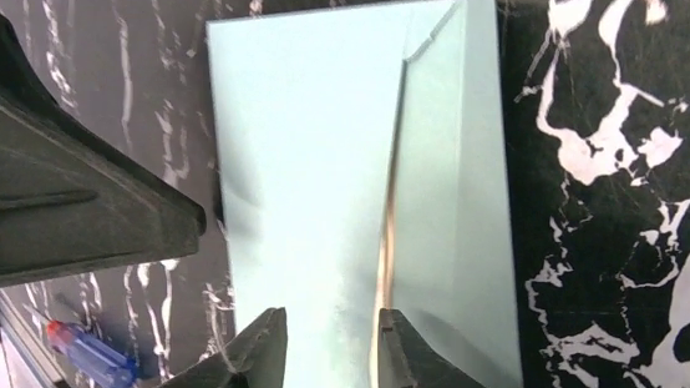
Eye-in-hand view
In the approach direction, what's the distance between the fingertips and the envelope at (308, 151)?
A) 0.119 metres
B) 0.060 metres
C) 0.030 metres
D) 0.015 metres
B
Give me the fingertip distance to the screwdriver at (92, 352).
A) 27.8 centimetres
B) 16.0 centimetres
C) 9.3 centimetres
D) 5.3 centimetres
A
